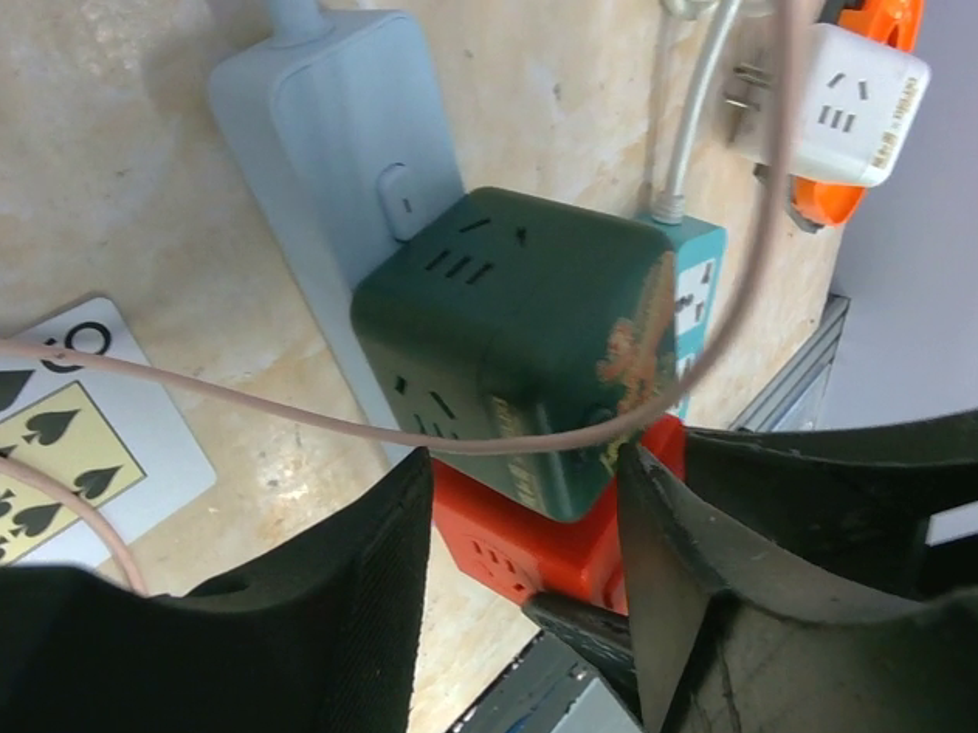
Dragging a cursor across the photo from the right edge to the left edge, which would it pass first, the white cube socket at (867,81) or the playing card at (72,419)?
the white cube socket
To carry something from the playing card at (72,419) over to the white cube socket at (867,81), which direction in the camera image does the arm travel, left or right?
right
Were both items moved onto the same ray from the camera without changing their distances, which would be the occluder, the playing card at (72,419) or the white cube socket at (867,81)?
the playing card
